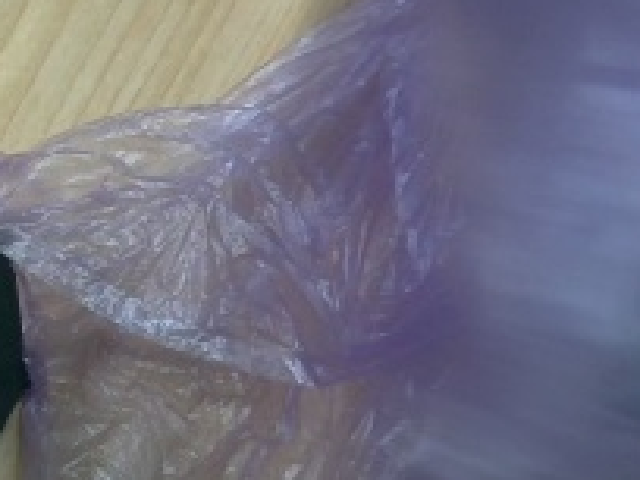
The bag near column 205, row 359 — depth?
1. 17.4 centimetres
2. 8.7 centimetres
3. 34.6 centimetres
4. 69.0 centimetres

2. 8.7 centimetres

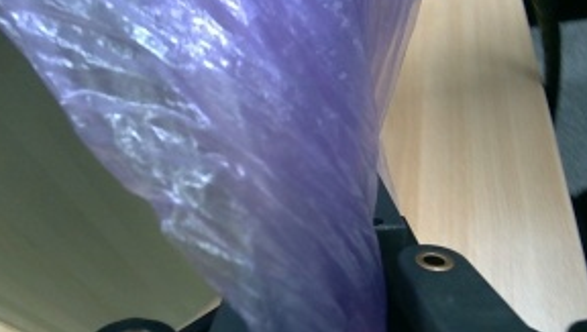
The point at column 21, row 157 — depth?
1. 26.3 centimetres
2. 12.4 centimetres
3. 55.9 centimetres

2. 12.4 centimetres

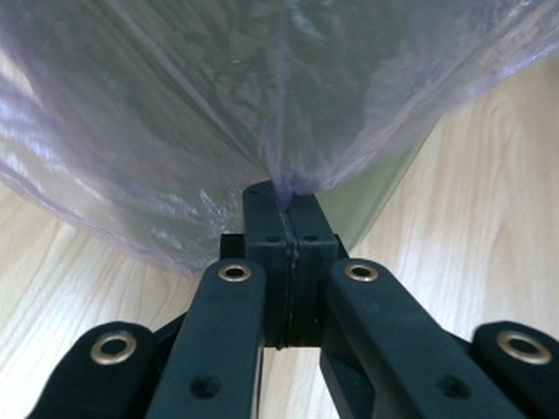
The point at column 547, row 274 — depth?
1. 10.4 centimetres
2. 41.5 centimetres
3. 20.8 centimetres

3. 20.8 centimetres

